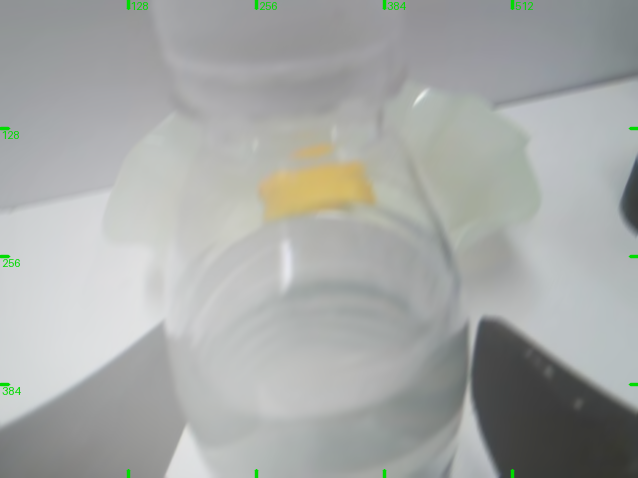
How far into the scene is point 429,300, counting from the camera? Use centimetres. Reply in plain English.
Measured from the camera, point 429,300 is 23cm away.

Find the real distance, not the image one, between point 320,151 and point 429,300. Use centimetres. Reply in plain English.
As the crow flies, point 320,151 to point 429,300 is 14cm.

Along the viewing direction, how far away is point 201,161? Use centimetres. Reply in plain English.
In camera coordinates, point 201,161 has a depth of 30cm.

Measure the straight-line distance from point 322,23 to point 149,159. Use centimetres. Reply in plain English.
As the crow flies, point 322,23 to point 149,159 is 15cm.

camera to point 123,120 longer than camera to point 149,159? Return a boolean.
true

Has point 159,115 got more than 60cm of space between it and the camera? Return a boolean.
false

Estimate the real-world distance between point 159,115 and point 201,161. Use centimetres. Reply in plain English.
The estimated distance from point 201,161 to point 159,115 is 6cm.

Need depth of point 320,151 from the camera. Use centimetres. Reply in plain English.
Relative to the camera, point 320,151 sits at a depth of 33cm.

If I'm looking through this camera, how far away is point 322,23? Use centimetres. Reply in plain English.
From where the picture was taken, point 322,23 is about 33cm away.

